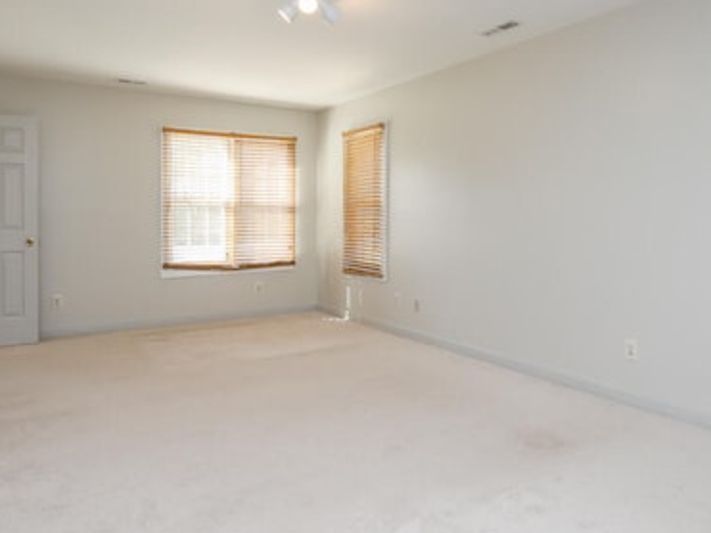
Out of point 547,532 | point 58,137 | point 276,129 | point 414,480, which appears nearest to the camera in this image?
point 547,532

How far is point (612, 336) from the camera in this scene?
381cm

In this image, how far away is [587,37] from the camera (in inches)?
152

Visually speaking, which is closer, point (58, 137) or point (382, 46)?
point (382, 46)

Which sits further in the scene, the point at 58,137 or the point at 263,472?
the point at 58,137

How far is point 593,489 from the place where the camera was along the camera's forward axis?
2556 millimetres

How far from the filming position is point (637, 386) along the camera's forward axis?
3.68m

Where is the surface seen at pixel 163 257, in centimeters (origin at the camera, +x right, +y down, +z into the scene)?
(-203, -10, 622)

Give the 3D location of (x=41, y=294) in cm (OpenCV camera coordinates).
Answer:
(-299, 26, 560)

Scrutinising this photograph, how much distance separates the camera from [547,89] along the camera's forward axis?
13.7 feet

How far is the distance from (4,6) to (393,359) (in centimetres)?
369

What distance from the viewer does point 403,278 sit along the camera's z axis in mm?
5703

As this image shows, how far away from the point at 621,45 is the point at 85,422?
399 centimetres

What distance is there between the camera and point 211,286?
6520 millimetres

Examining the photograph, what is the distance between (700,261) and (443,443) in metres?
1.81

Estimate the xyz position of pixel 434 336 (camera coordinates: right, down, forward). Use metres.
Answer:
(0.72, 0.64, 5.34)

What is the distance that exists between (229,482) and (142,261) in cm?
396

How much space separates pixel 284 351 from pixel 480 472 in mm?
2656

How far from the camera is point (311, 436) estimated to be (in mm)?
3177

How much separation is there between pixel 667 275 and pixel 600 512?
1.72m

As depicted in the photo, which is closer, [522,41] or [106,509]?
[106,509]

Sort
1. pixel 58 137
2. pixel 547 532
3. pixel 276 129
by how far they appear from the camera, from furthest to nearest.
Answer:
pixel 276 129
pixel 58 137
pixel 547 532

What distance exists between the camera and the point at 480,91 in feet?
15.6
